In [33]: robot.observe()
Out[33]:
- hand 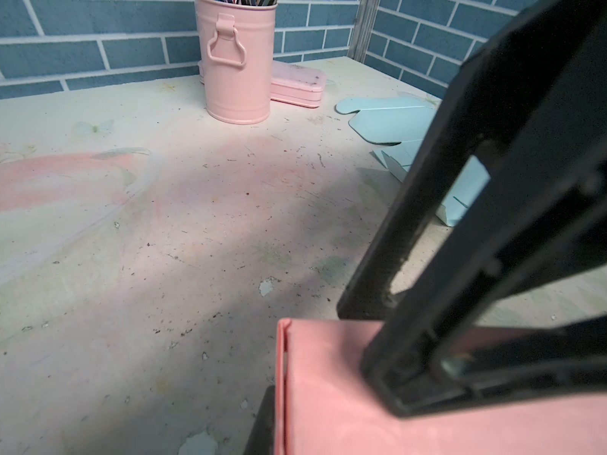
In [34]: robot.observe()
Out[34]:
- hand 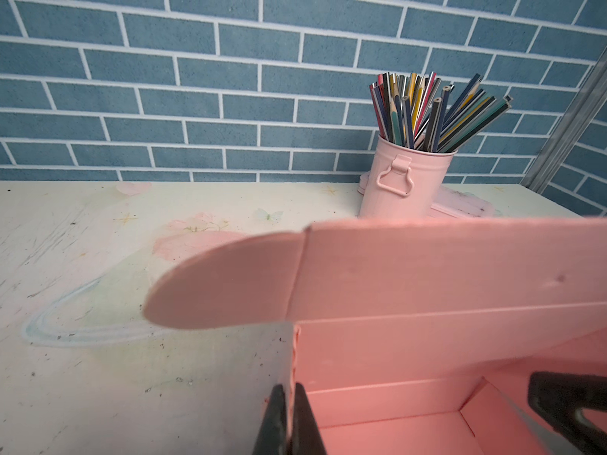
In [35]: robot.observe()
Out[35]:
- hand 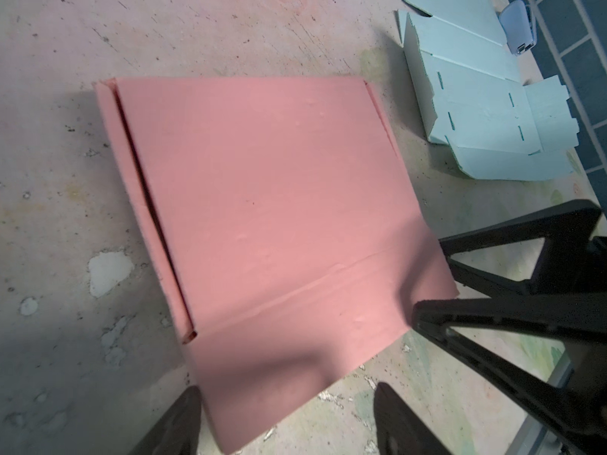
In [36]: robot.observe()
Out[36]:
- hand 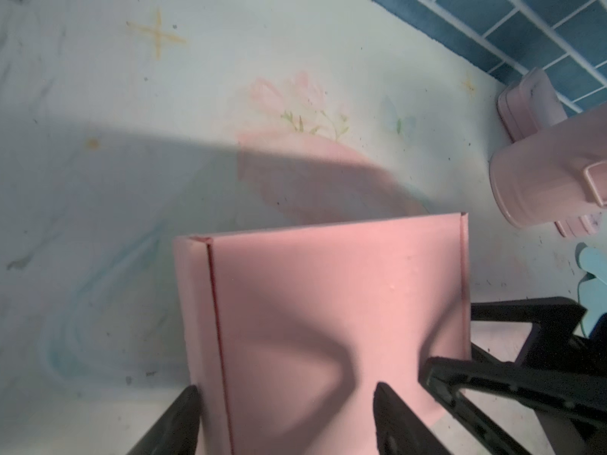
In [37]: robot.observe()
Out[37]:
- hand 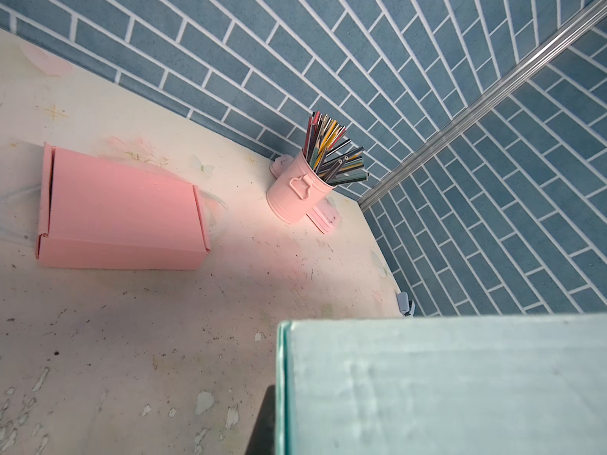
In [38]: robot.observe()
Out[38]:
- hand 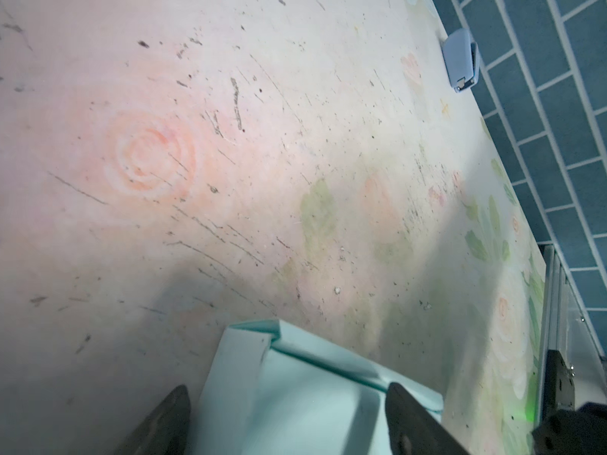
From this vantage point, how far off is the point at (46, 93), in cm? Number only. 9.0
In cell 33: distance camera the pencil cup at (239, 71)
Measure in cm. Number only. 31.8
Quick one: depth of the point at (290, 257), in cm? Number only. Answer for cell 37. 48.1
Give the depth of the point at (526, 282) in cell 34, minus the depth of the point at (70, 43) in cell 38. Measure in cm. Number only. -2.6
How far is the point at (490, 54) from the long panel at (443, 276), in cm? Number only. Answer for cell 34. 59.5
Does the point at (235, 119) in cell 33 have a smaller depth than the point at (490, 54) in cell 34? yes
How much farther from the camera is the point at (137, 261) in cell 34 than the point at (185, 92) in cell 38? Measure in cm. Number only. 15.4
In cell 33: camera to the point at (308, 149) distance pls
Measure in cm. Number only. 34.1
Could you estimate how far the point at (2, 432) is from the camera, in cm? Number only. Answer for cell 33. 10.9
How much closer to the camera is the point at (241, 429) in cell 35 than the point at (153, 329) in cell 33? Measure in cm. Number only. 7.0
